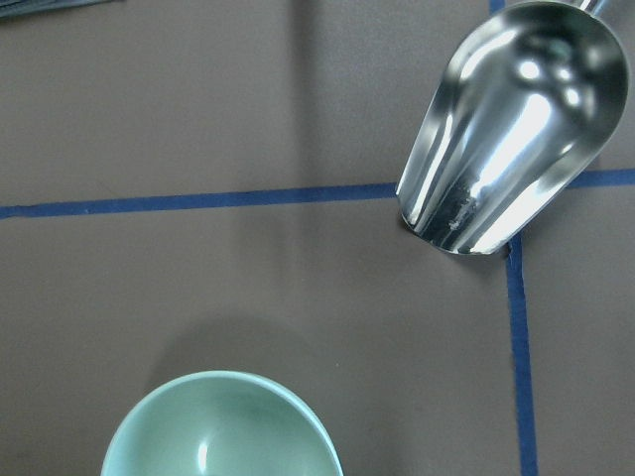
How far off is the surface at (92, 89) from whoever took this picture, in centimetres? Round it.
~34 centimetres
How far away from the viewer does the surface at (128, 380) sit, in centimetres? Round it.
~31 centimetres
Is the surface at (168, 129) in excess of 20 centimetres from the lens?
Yes
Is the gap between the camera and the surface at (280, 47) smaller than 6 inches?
No
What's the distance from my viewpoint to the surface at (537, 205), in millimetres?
~261 millimetres
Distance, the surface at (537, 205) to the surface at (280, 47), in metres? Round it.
~0.20 metres
